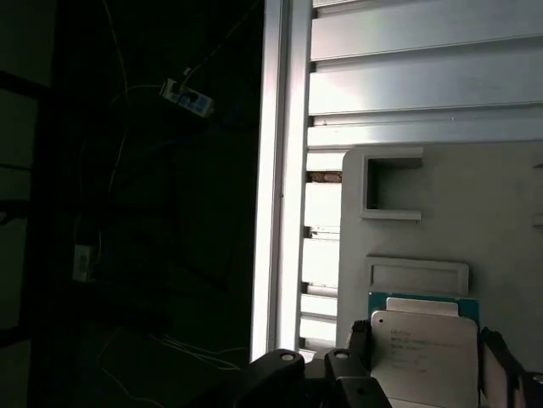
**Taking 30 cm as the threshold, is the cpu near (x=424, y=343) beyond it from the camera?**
No.

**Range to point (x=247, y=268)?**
107.2 cm.

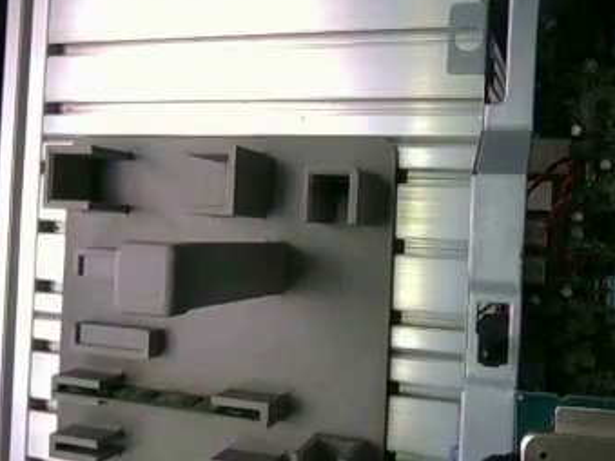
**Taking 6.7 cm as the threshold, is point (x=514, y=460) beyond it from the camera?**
Yes.

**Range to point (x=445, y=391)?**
32.5 cm.

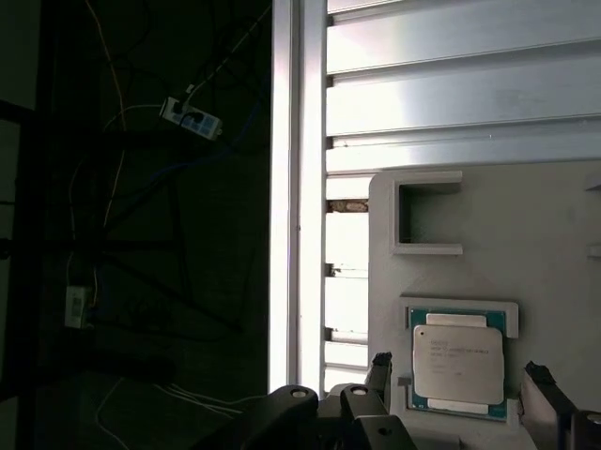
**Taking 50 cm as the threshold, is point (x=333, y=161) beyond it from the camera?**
No.

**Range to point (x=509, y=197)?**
18.3 cm.

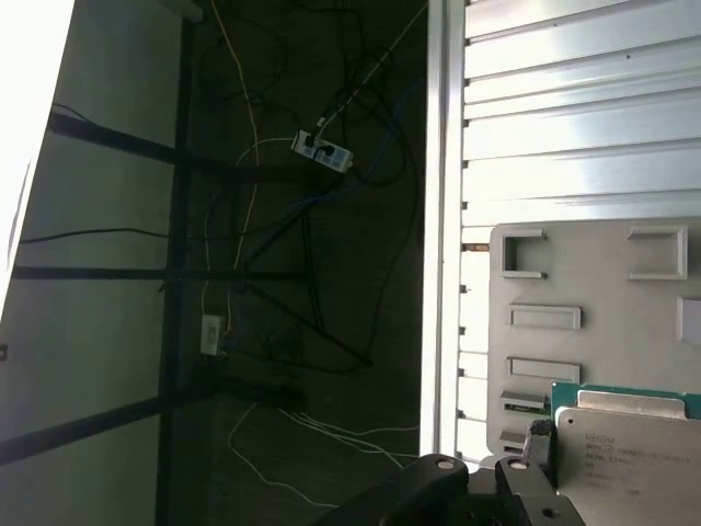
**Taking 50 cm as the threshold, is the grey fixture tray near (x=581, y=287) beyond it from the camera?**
No.

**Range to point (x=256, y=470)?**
131.4 cm.

